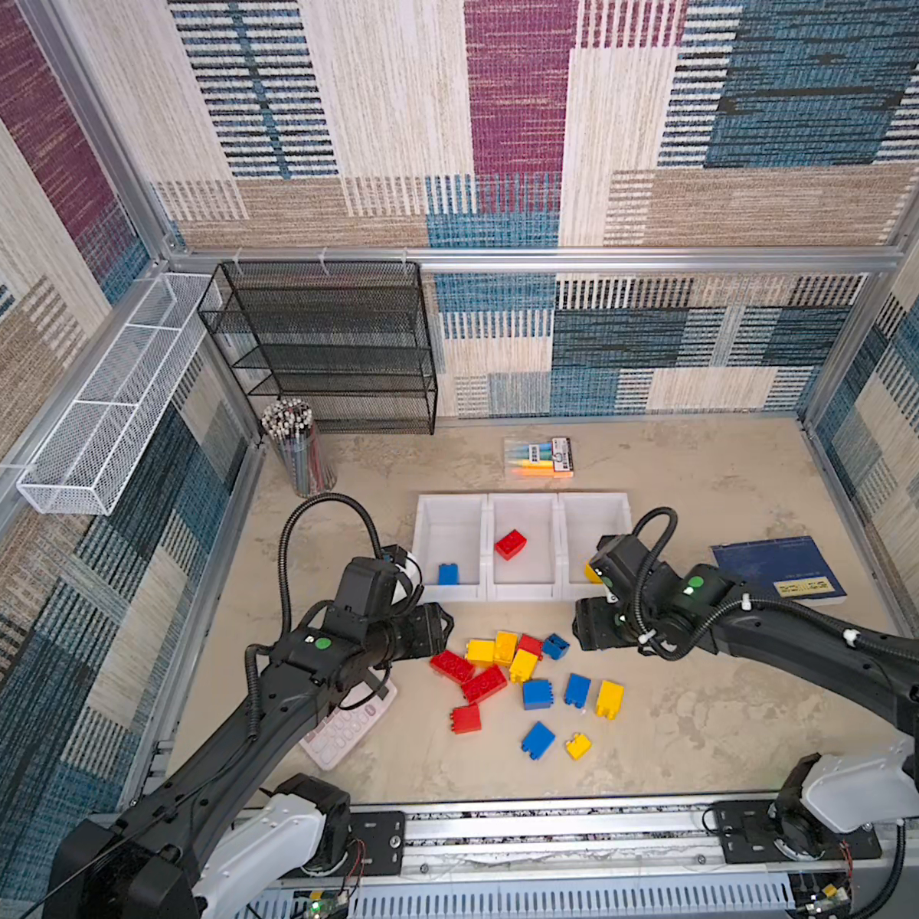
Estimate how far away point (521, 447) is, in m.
1.16
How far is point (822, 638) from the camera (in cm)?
50.6
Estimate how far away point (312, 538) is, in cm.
105.5
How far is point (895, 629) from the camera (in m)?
0.99
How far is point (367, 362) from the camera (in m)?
1.16
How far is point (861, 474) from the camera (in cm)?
110.8
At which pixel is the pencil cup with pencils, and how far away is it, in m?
(292, 426), 0.977 m
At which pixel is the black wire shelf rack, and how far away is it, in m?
(347, 342), 1.112 m
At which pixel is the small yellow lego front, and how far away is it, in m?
(580, 745), 0.814 m
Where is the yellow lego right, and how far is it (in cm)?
(610, 695), 84.3 cm
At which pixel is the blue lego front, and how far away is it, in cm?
(536, 741), 82.3 cm
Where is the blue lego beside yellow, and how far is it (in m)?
(578, 686), 0.872 m
